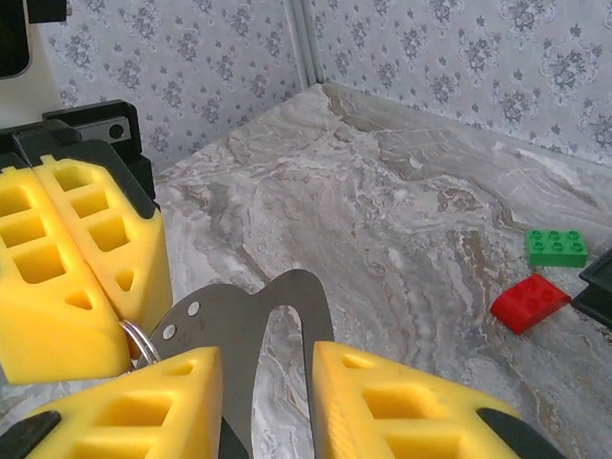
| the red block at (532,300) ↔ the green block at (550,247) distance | 2.9 inches |
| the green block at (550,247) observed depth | 16.6 inches |
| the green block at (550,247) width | 1.4 inches |
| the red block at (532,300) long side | 2.3 inches |
